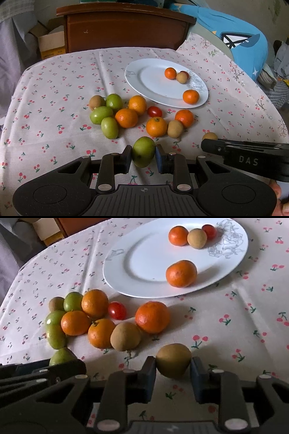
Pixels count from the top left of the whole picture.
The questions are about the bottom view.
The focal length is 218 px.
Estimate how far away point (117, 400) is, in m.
0.071
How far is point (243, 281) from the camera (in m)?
0.228
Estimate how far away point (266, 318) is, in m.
0.187
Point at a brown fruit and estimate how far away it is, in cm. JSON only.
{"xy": [174, 360], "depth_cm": 14.0}
